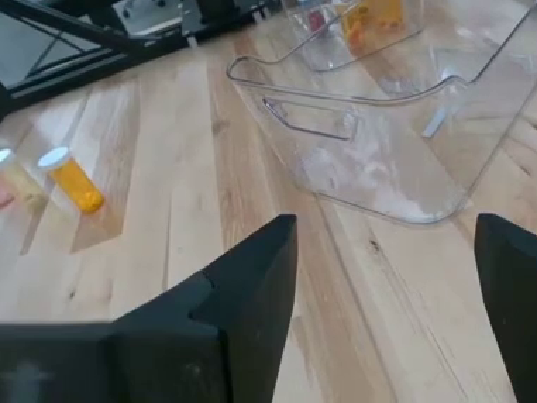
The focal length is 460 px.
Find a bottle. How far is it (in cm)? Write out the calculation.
Location: (58, 164)
Edge pixels: (48, 152), (100, 206)
Apparent size = √((100 - 48)² + (206 - 152)²) = 75 px
True size ≈ 6.4 cm
Depth = focal length × true size / apparent size = 460 × 6.4 / 75 = 39.3 cm
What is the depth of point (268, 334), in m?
0.084
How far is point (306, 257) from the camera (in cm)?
31.1
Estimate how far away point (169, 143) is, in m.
0.481
